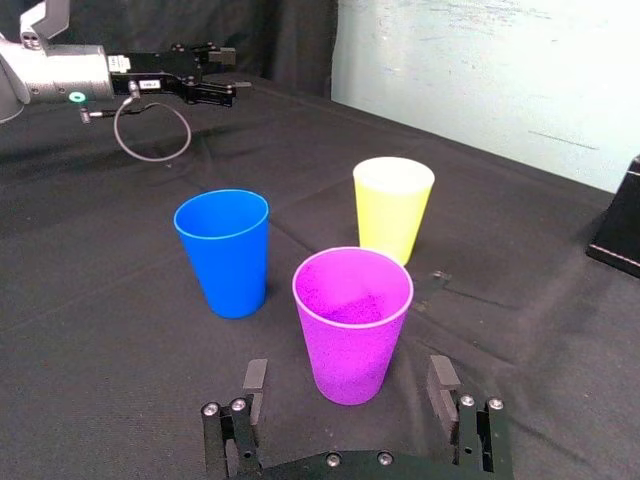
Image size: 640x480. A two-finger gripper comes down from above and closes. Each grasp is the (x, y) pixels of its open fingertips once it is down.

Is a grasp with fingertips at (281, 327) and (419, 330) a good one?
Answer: Yes

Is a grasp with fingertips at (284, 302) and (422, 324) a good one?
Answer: Yes

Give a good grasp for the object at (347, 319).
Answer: [[276, 314], [425, 325]]

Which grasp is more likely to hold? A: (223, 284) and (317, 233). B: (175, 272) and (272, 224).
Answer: B

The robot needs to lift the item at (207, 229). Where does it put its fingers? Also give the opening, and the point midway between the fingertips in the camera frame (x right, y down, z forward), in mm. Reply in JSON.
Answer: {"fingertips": [[167, 256], [285, 236]], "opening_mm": 84, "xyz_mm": [-69, 0, 285]}

